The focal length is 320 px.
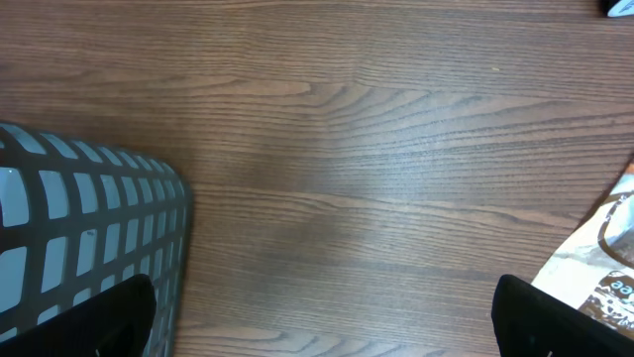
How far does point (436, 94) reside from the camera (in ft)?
1.148

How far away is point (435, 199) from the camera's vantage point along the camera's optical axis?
352 mm

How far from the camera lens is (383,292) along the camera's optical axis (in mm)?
359

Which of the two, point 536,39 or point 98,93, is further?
point 98,93

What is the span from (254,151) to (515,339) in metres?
0.320

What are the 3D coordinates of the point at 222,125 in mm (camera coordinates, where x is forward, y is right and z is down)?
(368, -110, -62)

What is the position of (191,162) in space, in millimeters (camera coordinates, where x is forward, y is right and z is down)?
(372, -147, -20)

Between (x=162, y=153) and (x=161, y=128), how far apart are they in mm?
29

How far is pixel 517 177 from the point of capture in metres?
0.345

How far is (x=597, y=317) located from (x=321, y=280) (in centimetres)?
29.9

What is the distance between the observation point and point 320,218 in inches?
14.27

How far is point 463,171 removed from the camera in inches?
13.76

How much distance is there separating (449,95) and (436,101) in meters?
0.015

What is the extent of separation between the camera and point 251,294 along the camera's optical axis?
1.216 feet

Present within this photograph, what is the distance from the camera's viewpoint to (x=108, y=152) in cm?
23.9

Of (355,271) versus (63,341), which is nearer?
(63,341)

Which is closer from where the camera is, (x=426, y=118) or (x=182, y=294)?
(x=426, y=118)
